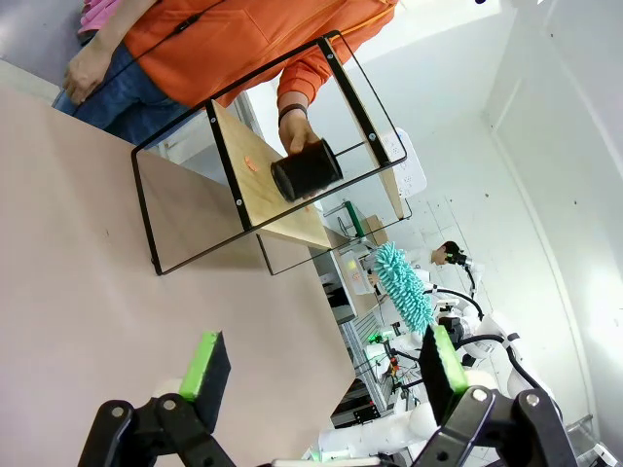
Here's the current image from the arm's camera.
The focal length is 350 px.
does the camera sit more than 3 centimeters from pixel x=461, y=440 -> yes
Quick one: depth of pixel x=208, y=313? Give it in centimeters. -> 53.1 centimeters
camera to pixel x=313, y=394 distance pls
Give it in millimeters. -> 752 millimeters
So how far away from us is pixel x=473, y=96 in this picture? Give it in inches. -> 118.4 inches
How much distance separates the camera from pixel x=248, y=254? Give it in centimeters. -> 76.0 centimeters
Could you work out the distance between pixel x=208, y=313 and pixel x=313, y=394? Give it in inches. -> 14.4 inches
